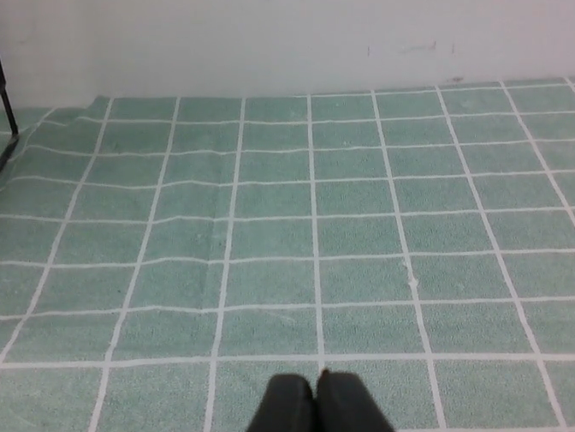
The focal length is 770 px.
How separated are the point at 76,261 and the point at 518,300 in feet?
0.854

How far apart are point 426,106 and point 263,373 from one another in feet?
0.972

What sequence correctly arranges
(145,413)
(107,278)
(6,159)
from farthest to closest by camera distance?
(6,159) > (107,278) > (145,413)

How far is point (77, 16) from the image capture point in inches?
23.34

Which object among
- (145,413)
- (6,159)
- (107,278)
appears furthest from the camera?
(6,159)

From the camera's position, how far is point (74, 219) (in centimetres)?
51.1

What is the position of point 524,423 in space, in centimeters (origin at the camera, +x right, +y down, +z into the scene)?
(10.8, 9.5, 35.4)

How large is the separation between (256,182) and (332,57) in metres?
0.142

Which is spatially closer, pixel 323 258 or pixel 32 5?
pixel 323 258

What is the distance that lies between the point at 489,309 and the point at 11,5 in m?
0.414

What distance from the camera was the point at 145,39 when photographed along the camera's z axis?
1.983ft

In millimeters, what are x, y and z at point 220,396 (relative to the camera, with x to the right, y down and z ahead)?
(-33, 88, 378)

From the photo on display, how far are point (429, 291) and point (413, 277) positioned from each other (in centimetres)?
1.5

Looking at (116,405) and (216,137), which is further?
(216,137)

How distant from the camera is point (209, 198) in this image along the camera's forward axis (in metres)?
0.520

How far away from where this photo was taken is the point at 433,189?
1.682 ft

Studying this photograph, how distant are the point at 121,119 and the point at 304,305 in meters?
0.269

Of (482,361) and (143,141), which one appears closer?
(482,361)

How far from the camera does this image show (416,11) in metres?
0.593

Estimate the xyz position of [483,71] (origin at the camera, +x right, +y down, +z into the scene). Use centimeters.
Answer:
(15.7, -11.5, 62.4)

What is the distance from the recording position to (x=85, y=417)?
37.3 cm

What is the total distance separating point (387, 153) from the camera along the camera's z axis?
1.815 feet

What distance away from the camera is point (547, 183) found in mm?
510
